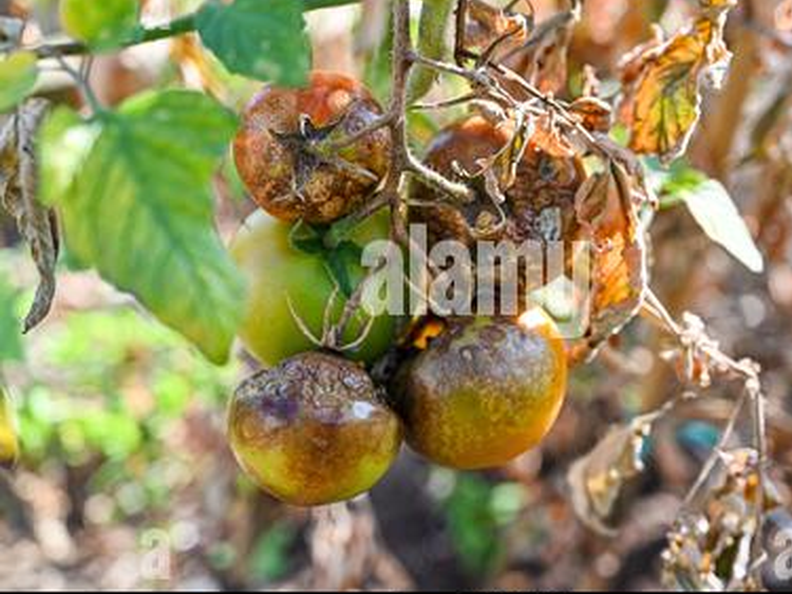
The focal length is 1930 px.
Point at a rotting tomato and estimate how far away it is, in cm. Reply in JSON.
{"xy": [522, 197], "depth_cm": 68.9}
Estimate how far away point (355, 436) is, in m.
0.662
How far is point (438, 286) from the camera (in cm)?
69.6
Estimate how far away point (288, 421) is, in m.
0.662
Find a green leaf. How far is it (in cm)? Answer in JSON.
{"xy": [151, 208], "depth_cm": 54.7}
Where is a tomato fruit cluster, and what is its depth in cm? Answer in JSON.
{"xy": [313, 292], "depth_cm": 67.7}
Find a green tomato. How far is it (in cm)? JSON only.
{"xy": [305, 292], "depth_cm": 67.7}
